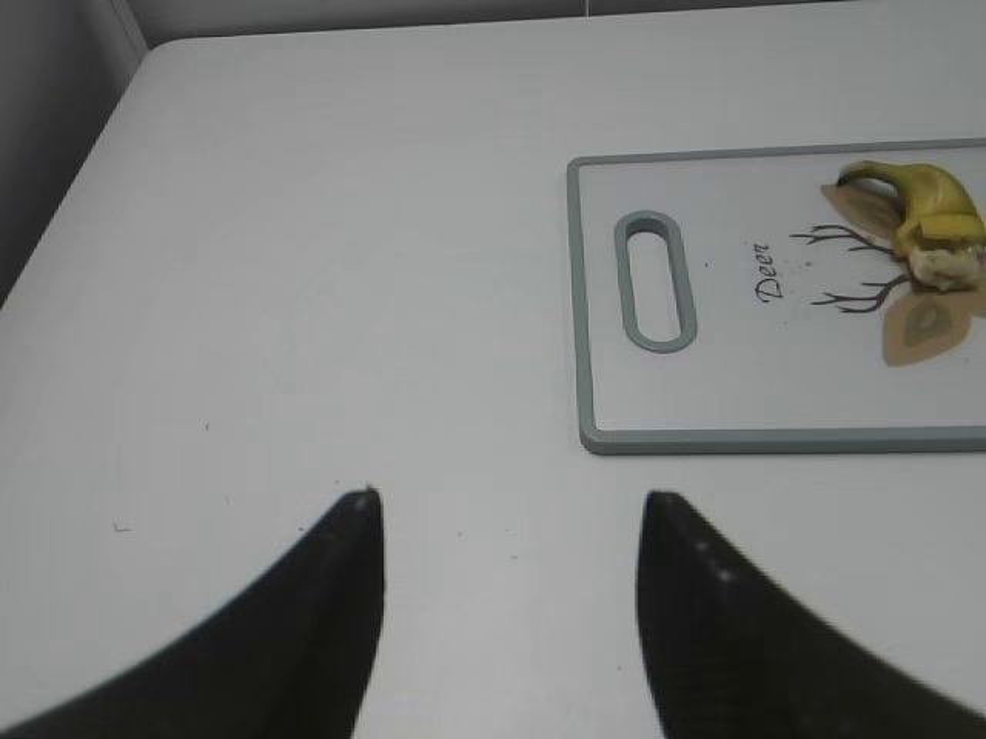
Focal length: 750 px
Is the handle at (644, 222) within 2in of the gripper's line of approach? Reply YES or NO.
NO
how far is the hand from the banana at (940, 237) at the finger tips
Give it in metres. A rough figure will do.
roughly 0.39m
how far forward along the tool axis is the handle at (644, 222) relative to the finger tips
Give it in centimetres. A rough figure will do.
It's 37cm.
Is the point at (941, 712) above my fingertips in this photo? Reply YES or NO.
NO.
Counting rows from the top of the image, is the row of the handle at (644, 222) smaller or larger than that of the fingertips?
The row number is smaller for the handle at (644, 222).
